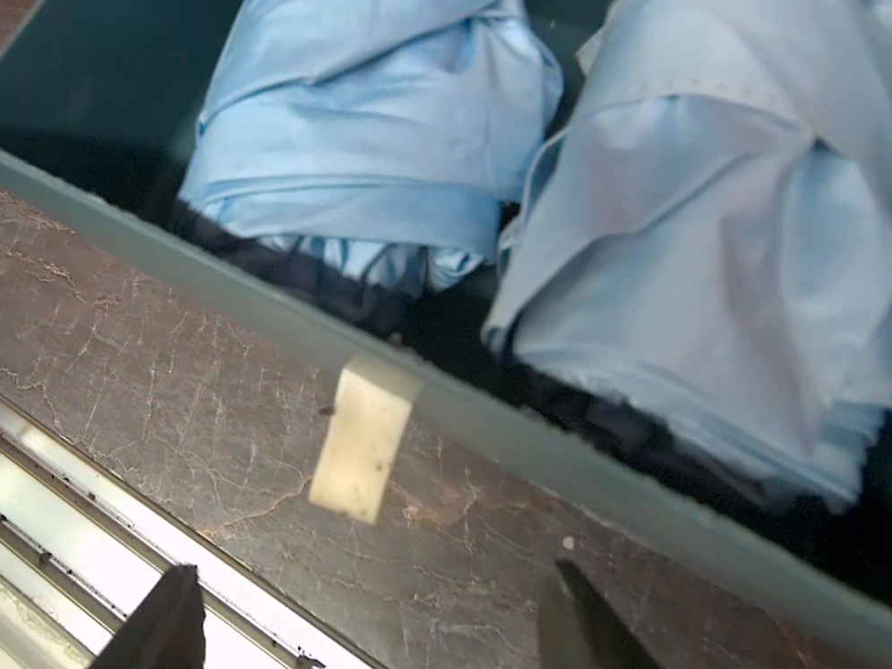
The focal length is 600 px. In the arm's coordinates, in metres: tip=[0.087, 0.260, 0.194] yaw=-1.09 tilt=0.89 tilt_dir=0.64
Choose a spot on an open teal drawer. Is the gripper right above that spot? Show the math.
Open teal drawer: at (110, 5)
Going straight down, the gripper lands at: (440, 562)
Offset right in the picture ≈ -0.058 m
Offset up in the picture ≈ 0.113 m
Picture right, in the arm's axes = (cos(yaw), sin(yaw)) = (cos(-1.09), sin(-1.09)) = (0.462, -0.887)
Picture up, in the arm's axes = (-sin(yaw), cos(yaw)) = (0.887, 0.462)
Move = offset right × picture right + offset up × picture up = -0.058 × (0.462, -0.887) + 0.113 × (0.887, 0.462) = (0.073, 0.104) m
Goal = tip + move = (0.087, 0.260) + (0.073, 0.104) = (0.160, 0.364) m
Distance to move = √(0.073² + 0.104²) = 0.127 m
Lined up (within 0.02 m)? 0.127 ≥ 0.02, so no
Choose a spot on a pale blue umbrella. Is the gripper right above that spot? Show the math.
Pale blue umbrella: at (378, 42)
Going straight down, the gripper lands at: (440, 562)
Offset right in the picture ≈ 0.005 m, ignoring height (the point only appears left of the landing spot because of the viewpoint)
Offset up in the picture ≈ 0.085 m
Picture right, in the arm's axes = (cos(yaw), sin(yaw)) = (cos(-1.09), sin(-1.09)) = (0.462, -0.887)
Picture up, in the arm's axes = (-sin(yaw), cos(yaw)) = (0.887, 0.462)
Move = offset right × picture right + offset up × picture up = 0.005 × (0.462, -0.887) + 0.085 × (0.887, 0.462) = (0.078, 0.035) m
Goal = tip + move = (0.087, 0.260) + (0.078, 0.035) = (0.165, 0.295) m
Distance to move = √(0.078² + 0.035²) = 0.085 m
Lined up (within 0.02 m)? 0.085 ≥ 0.02, so no
